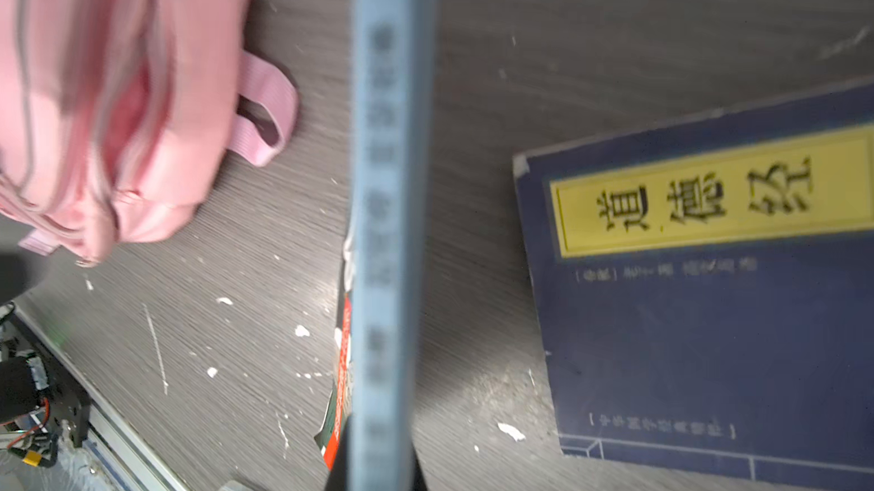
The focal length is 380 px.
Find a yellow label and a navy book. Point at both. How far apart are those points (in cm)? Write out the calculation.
Yellow label: at (802, 186), depth ≈ 12.5 cm
Navy book: at (731, 239), depth ≈ 13.5 cm
Difference across the image ≈ 2.2 cm
Depth difference = 13.5 − 12.5 = 1.0 cm
Straight-line distance = √(difference across the image² + depth difference²) = √(2.2² + 1.0²) = 2.4 cm
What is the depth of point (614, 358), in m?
0.16
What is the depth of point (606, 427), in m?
0.17
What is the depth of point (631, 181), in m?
0.15
